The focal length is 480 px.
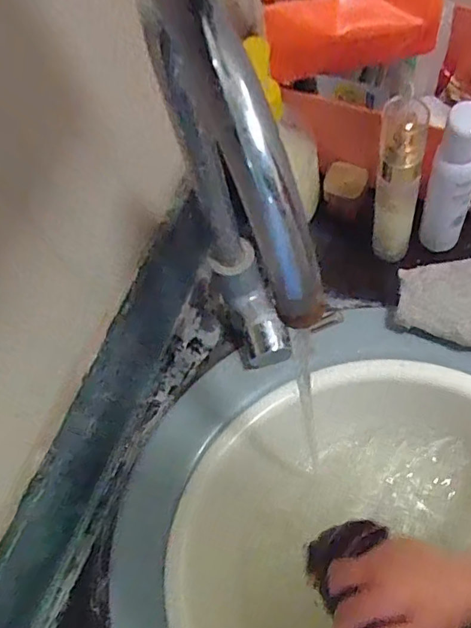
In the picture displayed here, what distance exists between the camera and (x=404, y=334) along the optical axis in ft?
1.569

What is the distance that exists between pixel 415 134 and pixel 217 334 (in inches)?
10.31

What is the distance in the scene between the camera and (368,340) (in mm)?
485

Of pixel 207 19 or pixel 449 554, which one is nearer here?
pixel 207 19

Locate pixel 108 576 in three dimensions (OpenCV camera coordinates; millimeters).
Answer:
(-120, 244, 426)

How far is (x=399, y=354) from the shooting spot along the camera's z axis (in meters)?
0.469

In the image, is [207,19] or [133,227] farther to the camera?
[133,227]

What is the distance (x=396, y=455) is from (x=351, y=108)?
1.152ft

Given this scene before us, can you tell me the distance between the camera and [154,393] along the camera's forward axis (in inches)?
20.47

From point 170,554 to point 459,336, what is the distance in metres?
0.343

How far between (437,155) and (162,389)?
1.120 ft

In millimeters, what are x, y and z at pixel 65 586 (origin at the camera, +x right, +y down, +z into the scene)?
(-159, 254, 431)

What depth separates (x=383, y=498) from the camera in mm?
466

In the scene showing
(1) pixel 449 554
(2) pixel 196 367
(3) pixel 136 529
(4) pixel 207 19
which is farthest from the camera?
(2) pixel 196 367

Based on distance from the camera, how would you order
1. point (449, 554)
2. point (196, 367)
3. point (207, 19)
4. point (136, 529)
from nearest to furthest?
point (207, 19)
point (449, 554)
point (136, 529)
point (196, 367)

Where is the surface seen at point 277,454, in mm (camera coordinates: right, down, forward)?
(43, 152, 496)

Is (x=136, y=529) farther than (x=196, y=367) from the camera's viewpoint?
No

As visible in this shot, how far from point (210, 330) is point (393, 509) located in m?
0.275

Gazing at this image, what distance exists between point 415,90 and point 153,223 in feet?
1.053

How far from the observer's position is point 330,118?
0.556 metres

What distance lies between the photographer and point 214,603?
1.310 ft

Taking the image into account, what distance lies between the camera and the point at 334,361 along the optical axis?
0.479 m

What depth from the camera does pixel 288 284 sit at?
229 mm
